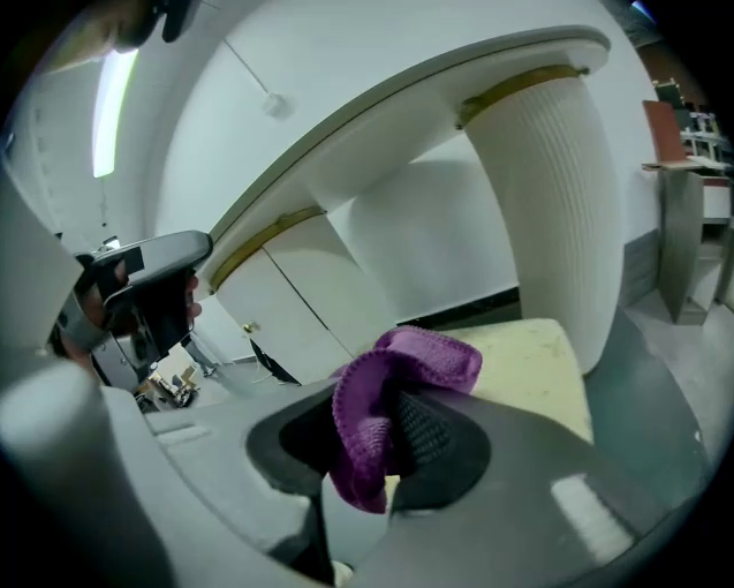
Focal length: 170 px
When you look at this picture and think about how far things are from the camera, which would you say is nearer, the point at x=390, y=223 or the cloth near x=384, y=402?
The cloth near x=384, y=402.
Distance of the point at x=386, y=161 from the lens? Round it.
38 centimeters.
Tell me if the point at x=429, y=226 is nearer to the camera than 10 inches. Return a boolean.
False
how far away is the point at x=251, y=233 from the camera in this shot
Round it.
28 centimeters.
